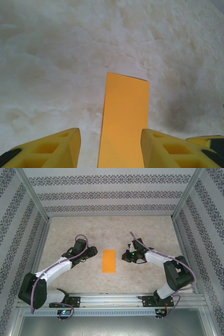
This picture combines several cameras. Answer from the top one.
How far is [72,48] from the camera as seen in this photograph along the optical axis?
0.204m

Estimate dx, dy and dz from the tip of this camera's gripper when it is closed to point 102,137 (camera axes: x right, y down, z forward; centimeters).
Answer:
(-1.2, 4.8, 12.0)

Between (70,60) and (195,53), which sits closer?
(70,60)

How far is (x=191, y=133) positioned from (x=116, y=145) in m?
0.231

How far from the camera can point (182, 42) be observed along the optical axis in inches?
14.56

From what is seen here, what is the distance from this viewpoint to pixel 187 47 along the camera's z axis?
1.252ft

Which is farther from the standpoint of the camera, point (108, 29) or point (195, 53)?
point (195, 53)

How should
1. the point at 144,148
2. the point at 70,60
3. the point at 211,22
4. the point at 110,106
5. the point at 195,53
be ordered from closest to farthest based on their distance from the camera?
the point at 144,148
the point at 70,60
the point at 110,106
the point at 195,53
the point at 211,22

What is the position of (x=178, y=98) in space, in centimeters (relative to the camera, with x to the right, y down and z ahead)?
(16.8, 3.2, 33.3)

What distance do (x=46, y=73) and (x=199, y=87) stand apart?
40.6 centimetres

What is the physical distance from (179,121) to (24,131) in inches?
12.42

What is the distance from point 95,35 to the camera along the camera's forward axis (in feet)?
0.745

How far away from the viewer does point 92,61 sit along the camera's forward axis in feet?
0.720

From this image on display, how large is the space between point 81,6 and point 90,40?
0.055m

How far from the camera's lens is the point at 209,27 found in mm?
479

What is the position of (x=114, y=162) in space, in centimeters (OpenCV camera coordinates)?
(0.7, 12.4, 22.0)

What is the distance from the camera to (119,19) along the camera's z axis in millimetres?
259

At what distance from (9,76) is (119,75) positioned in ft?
0.526

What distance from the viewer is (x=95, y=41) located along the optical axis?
226 mm

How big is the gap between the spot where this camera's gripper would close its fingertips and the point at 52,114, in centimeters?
11.5

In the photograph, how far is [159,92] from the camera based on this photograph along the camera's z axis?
0.296 meters

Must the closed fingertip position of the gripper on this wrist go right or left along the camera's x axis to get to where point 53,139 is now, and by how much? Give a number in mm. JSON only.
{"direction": "left", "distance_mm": 31}

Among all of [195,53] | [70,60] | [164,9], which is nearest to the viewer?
[70,60]

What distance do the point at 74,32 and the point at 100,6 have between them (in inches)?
2.92

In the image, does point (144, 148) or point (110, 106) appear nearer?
point (144, 148)

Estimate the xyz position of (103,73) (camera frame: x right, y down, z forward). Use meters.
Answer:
(-0.011, -0.019, 0.227)

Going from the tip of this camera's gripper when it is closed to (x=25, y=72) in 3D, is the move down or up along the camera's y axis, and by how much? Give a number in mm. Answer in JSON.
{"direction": "up", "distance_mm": 50}
